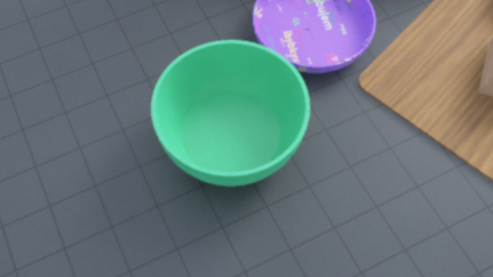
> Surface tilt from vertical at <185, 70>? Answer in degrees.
8
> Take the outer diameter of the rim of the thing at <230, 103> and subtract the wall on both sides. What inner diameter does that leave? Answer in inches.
3.4
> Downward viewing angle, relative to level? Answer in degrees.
62
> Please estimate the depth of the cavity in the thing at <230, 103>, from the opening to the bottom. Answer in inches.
1.4
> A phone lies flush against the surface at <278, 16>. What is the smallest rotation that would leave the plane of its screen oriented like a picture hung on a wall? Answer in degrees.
90
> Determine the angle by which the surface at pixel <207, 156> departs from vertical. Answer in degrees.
90
